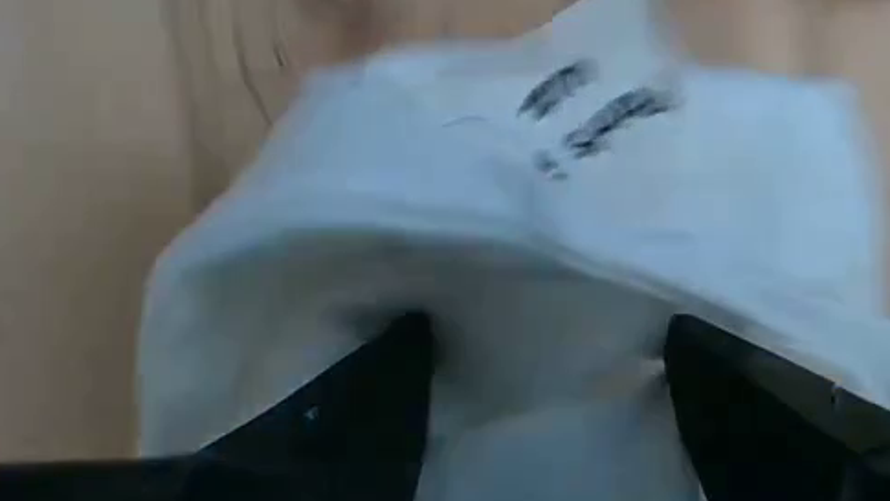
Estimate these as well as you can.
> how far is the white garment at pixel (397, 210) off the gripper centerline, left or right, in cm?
Left 2.5 cm
